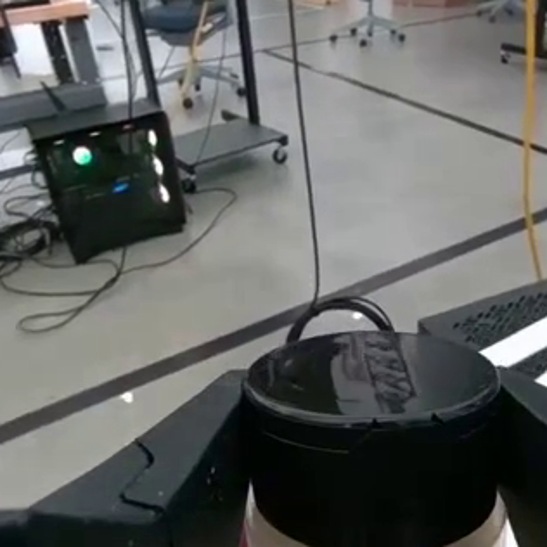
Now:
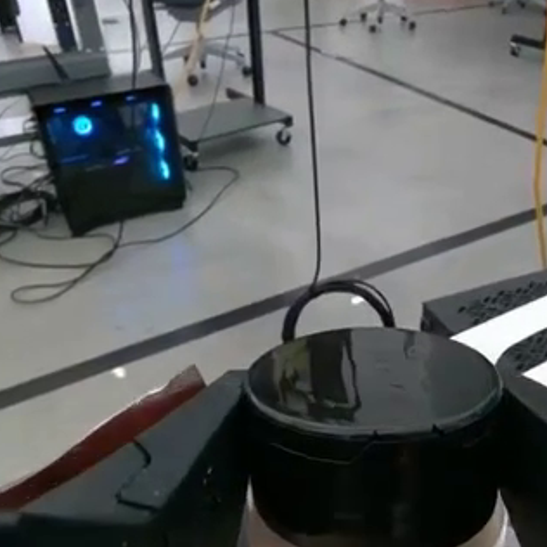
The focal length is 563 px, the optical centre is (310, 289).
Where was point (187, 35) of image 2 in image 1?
[181, 59]
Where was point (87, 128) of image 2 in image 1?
[86, 158]
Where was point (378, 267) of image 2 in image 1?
[378, 281]
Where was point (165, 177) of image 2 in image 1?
[164, 201]
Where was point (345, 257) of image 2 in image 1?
[344, 273]
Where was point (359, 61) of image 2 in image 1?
[351, 76]
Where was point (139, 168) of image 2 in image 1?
[138, 194]
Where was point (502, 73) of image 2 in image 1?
[493, 81]
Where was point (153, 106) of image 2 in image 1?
[150, 132]
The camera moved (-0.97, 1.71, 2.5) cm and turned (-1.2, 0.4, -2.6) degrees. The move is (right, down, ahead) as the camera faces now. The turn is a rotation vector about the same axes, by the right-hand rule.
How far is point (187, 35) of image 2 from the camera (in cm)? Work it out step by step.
Same point in image 1: (181, 59)
Lens distortion: small
Corrected for the turn = (181, 59) rotated by (1.2, -0.4, 2.6) degrees = (187, 39)
Shift in y = 39 - 35 = 4 px, too small to triangulate
Depth by eye ≈ 330.8 cm
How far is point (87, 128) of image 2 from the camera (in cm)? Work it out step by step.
Same point in image 1: (86, 158)
Lens distortion: small
Corrected for the turn = (86, 158) rotated by (1.2, -0.4, 2.6) degrees = (87, 135)
Shift in y = 135 - 128 = 7 px, too small to triangulate
Depth by eye ≈ 194.3 cm
